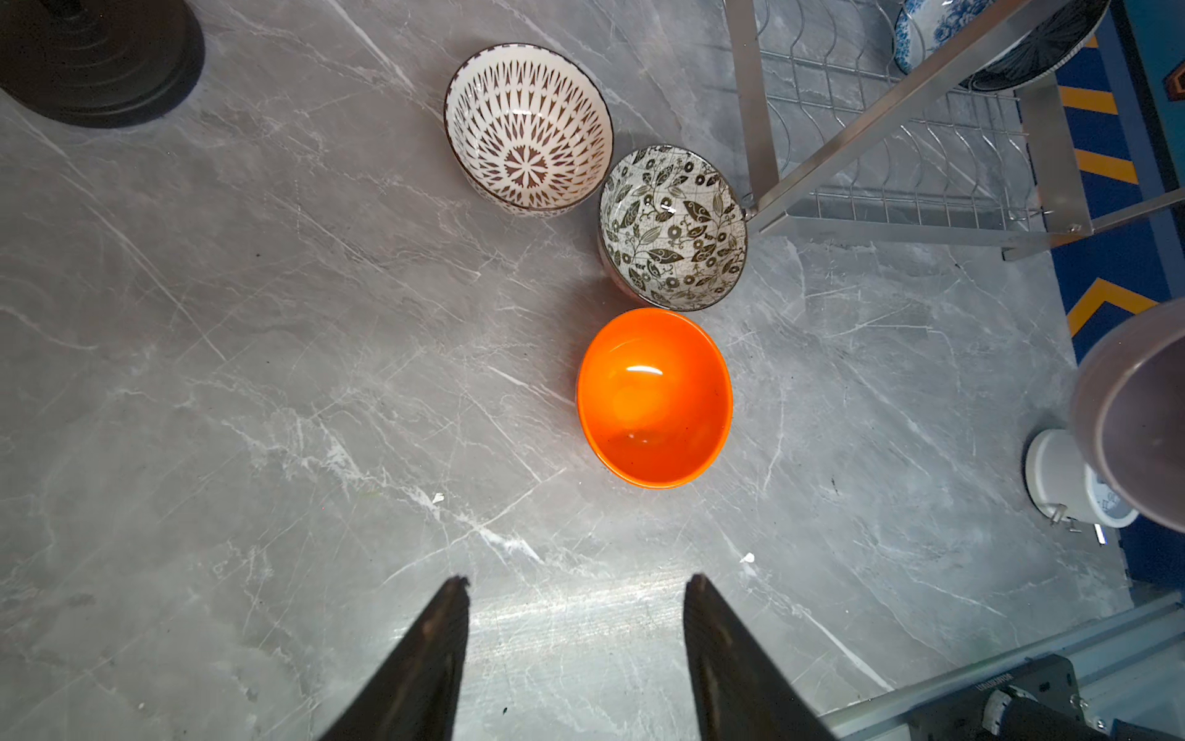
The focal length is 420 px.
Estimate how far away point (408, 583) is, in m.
0.271
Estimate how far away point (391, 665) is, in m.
0.069
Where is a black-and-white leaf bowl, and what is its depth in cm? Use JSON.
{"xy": [674, 226], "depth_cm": 34.4}
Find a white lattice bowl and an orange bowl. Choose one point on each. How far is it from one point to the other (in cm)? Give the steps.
White lattice bowl: pixel (526, 125), depth ≈ 31.8 cm
Orange bowl: pixel (653, 398), depth ≈ 31.3 cm
Offset in the image plane ≈ 21.8 cm
Depth offset = 31.8 − 31.3 = 0.5 cm
Total distance = √(offset in the image plane² + depth offset²) = √(21.8² + 0.5²) = 21.8 cm
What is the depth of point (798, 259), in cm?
39.3
